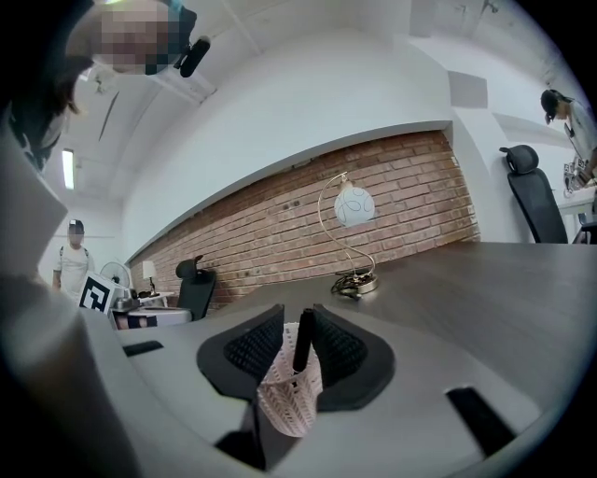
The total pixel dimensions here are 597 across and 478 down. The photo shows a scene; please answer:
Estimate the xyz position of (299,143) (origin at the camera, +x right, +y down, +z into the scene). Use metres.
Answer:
(0.009, -0.516, 0.698)

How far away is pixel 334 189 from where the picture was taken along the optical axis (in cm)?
77.5

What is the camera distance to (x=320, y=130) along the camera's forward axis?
661mm

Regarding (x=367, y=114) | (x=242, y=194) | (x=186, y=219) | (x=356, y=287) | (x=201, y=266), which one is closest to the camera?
(x=356, y=287)

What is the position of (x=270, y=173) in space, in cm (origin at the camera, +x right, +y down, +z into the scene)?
(-17.7, -39.8, 83.2)

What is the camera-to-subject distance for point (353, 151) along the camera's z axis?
740mm

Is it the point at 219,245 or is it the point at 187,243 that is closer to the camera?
the point at 219,245

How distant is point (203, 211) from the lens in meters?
1.11

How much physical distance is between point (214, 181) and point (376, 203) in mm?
1075

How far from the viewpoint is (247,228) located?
95.2 centimetres

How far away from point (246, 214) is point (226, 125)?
77.9cm

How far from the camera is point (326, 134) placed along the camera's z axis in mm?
652

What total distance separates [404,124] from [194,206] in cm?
151.5

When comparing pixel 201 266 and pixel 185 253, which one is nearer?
pixel 201 266

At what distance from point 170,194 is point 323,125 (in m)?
1.54

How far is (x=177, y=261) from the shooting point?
1257mm

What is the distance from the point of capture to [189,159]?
103.2 cm

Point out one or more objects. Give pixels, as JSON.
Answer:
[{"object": "pen holder", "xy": [287, 399]}, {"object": "marker", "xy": [305, 337]}]
